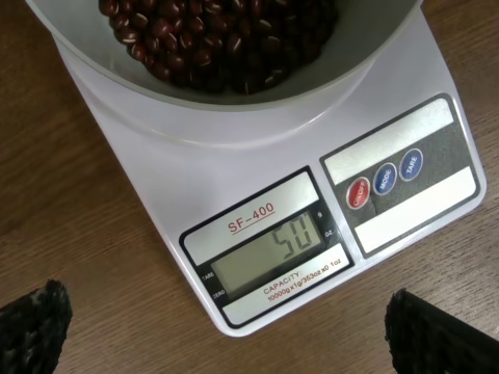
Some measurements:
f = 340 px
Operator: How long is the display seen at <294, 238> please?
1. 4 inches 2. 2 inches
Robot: 2.
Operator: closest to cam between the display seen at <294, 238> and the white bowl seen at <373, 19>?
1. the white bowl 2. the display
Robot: 1.
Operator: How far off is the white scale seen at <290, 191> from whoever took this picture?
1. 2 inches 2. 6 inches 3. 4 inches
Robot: 2.
